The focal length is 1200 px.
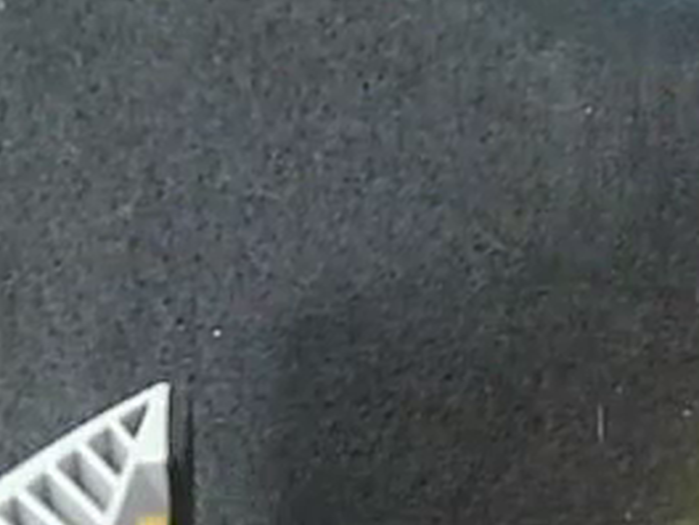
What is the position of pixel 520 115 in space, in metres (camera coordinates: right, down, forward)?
(0.020, -0.018, 0.147)

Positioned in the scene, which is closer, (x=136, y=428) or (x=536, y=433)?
(x=136, y=428)

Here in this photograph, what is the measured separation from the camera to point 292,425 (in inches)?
5.73

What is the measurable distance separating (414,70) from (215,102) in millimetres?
24

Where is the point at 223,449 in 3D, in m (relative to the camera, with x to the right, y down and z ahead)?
(-0.015, 0.023, 0.145)

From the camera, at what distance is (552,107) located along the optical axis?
5.78 inches

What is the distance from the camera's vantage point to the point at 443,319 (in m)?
0.146

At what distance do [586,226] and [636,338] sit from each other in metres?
0.014

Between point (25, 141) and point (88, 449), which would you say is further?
point (25, 141)

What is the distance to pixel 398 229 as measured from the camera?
5.76 inches

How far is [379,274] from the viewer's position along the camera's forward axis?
0.479ft

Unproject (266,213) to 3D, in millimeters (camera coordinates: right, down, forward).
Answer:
(-10, -6, 146)

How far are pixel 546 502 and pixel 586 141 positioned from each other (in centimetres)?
4.3

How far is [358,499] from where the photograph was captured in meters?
0.145

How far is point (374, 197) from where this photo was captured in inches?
5.76

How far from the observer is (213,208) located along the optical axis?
5.75 inches

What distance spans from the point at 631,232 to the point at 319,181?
3.7cm

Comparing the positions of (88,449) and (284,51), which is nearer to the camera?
(88,449)

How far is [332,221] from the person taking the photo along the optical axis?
0.146m
